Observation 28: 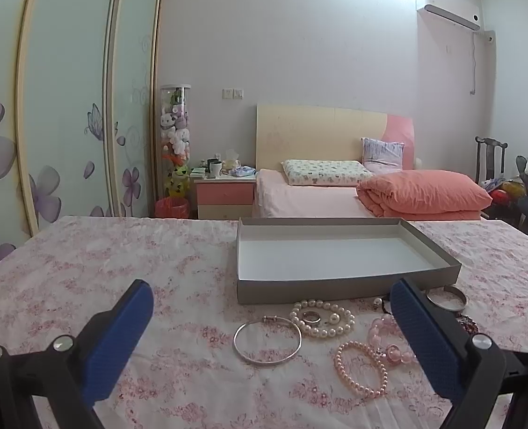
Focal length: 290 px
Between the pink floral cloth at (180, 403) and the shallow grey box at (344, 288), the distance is 0.2 m.
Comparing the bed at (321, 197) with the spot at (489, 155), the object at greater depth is the spot at (489, 155).
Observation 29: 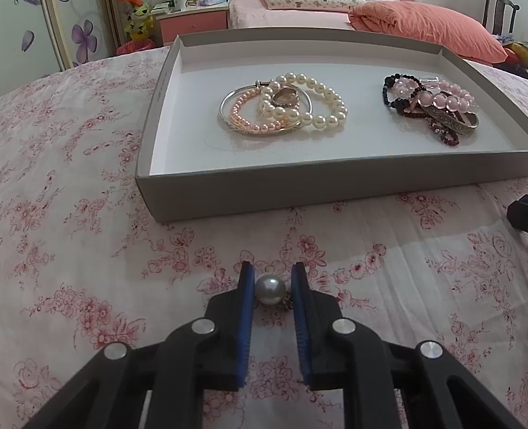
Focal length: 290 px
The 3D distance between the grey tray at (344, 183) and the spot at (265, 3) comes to 1.8 m.
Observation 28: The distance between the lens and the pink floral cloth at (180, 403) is 0.2 m.
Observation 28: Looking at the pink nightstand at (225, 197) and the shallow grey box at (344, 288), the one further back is the pink nightstand.
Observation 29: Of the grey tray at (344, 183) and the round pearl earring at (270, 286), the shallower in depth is the round pearl earring.
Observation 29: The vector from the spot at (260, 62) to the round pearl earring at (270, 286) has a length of 0.2 m.
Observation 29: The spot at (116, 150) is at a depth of 0.2 m.
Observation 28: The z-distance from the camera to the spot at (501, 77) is 2.1 m.
